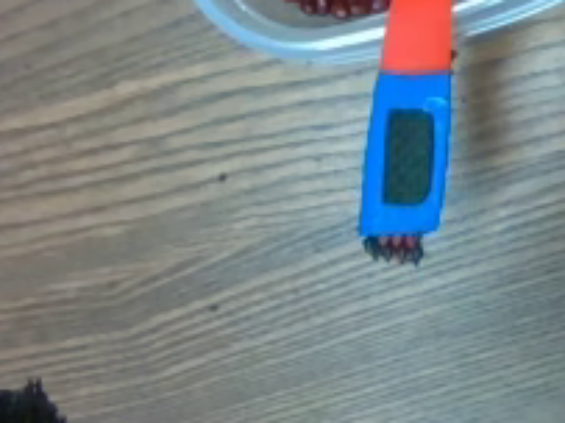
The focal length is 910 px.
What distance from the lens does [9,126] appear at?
0.385 metres

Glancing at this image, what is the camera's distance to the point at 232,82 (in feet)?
1.162

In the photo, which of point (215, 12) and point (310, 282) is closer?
point (215, 12)

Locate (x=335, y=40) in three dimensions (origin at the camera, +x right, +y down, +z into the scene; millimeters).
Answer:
(16, -50, 266)

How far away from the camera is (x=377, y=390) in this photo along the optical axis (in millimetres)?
358

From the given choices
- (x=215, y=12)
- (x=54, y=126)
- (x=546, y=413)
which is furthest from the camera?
(x=54, y=126)

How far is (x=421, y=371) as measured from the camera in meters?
0.351

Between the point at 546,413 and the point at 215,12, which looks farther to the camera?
the point at 546,413

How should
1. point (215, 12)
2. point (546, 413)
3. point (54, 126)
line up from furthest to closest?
point (54, 126), point (546, 413), point (215, 12)

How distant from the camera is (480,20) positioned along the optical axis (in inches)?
10.07

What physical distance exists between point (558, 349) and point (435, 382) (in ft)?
0.160

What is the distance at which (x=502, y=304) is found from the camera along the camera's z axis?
33.7 centimetres

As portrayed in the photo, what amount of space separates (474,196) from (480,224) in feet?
0.035

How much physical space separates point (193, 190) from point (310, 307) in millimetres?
63

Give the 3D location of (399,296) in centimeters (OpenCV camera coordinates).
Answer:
(4.5, 3.2, 34.8)

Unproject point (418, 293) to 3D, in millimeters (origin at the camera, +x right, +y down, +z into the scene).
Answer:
(52, 31, 346)

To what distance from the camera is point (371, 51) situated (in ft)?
0.882

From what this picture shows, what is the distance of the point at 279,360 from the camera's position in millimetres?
368

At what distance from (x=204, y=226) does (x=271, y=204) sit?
28mm

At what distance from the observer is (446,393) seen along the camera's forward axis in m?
0.349

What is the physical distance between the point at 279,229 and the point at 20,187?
10.5 cm

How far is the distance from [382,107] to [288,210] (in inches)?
4.48
